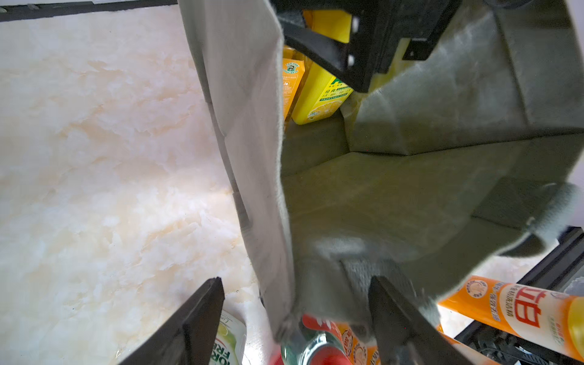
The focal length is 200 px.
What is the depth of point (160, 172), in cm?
30.2
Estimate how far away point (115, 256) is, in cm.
26.8
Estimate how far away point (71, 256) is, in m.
0.257
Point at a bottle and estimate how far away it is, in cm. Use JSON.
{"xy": [516, 311], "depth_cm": 22.5}
